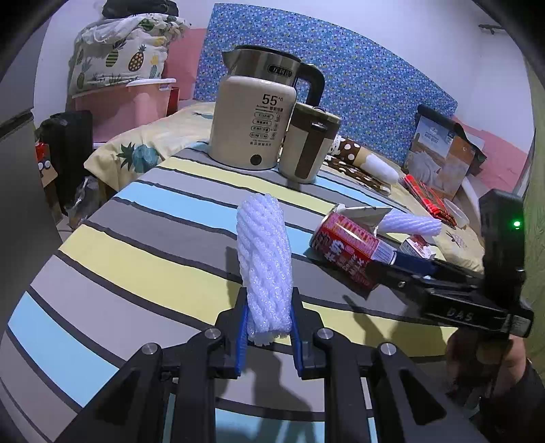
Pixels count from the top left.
- mug position in the image: x=308, y=143
- kettle (x, y): x=254, y=126
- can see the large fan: N
- pixel of the striped tablecloth: x=136, y=259
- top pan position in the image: not visible
